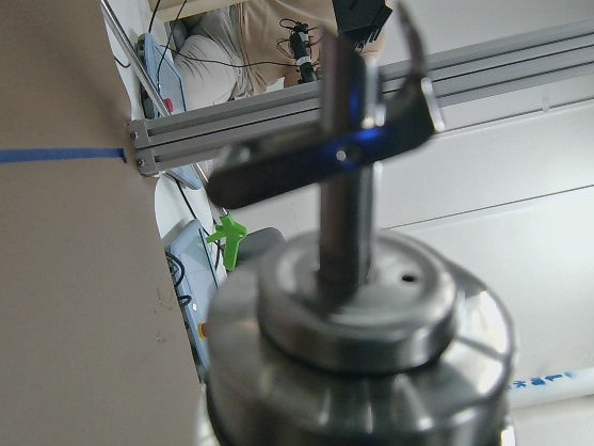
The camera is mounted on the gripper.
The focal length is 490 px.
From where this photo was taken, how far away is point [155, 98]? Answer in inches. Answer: ~36.1 inches
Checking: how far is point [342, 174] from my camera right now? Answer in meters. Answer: ~0.140 meters
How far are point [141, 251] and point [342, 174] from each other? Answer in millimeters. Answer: ~471 millimeters
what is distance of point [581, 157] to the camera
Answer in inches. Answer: ~97.0 inches
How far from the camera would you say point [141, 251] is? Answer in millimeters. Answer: ~567 millimeters
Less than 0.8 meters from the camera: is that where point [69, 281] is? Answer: yes
